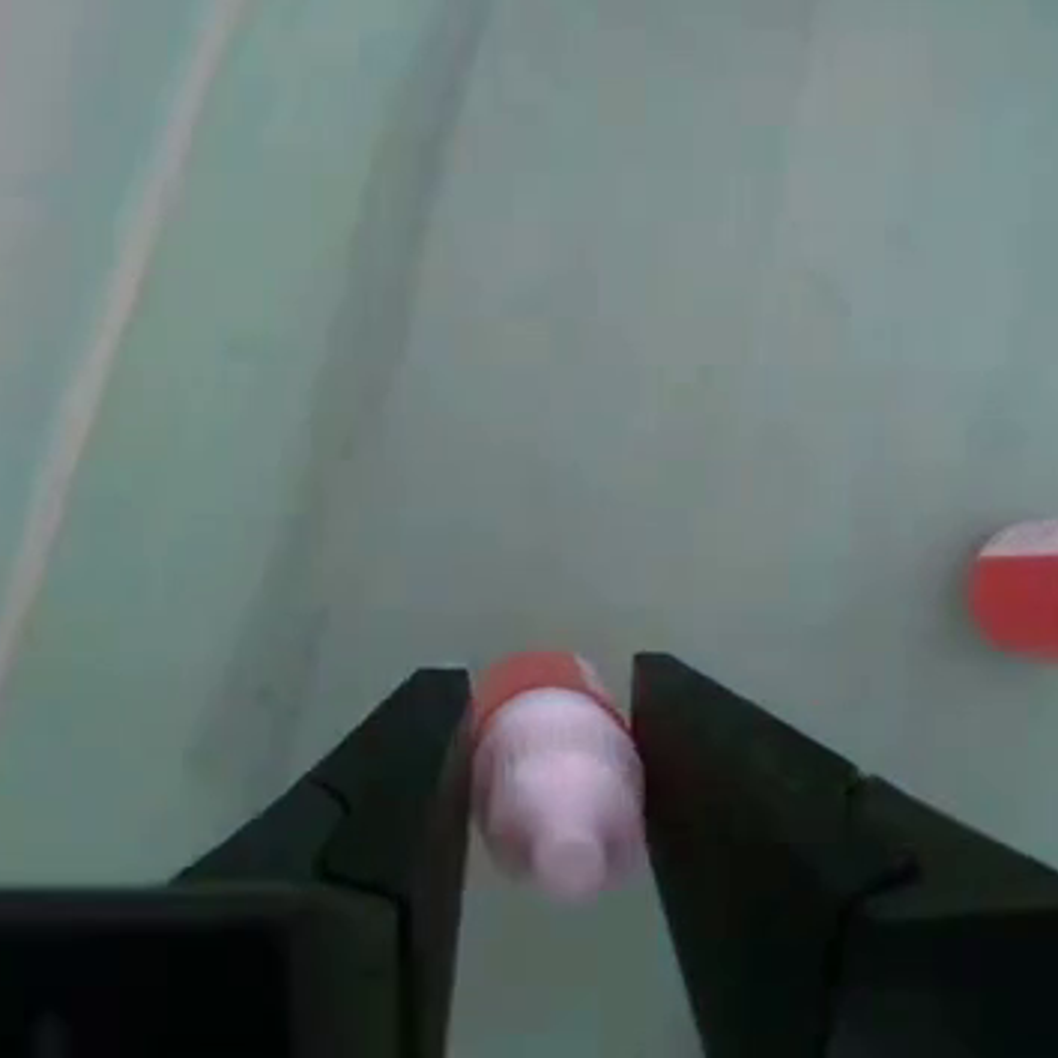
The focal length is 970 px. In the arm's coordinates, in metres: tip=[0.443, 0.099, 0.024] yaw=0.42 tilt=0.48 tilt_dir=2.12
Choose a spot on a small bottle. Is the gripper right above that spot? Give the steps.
Small bottle: at (551, 727)
Going straight down, the gripper lands at: (552, 691)
Error right in the image ≈ -0.001 m
Error up in the image ≈ -0.002 m
Image right, in the arm's axes = (cos(yaw), sin(yaw)) = (cos(0.42), sin(0.42)) = (0.913, 0.408)
Image up, in the arm's axes = (-sin(yaw), cos(yaw)) = (-0.408, 0.913)
Move = error right × image right + error up × image up = -0.001 × (0.913, 0.408) + (-0.002) × (-0.408, 0.913) = (0.000, -0.002) m
Target = tip + move = (0.443, 0.099) + (0.000, -0.002) = (0.443, 0.097) m
Distance to move = √(0.000² + (-0.002)²) = 0.002 m
Lined up (within 0.02 m)? 0.002 < 0.02, so yes
